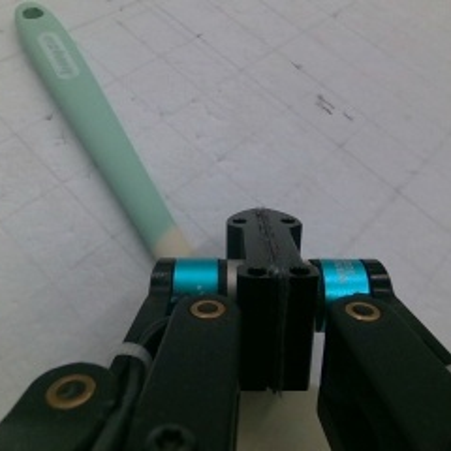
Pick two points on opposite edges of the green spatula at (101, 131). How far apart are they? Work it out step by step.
Physical span ≈ 1.3 cm
Edges: (81, 143), (117, 122)
Span in pixels = √((117 - 81)² + (143 - 122)²) = 42 px
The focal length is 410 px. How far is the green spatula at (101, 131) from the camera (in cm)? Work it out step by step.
Depth = focal length × physical span / span in pixels = 410 × 1.3 / 42 = 12.7 cm
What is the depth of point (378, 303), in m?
0.07
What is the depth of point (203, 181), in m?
0.13
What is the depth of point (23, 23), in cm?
14.8
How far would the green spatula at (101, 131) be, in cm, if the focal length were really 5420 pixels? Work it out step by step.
Depth = focal length × physical span / span in pixels = 5420 × 1.3 / 42 = 167.8 cm
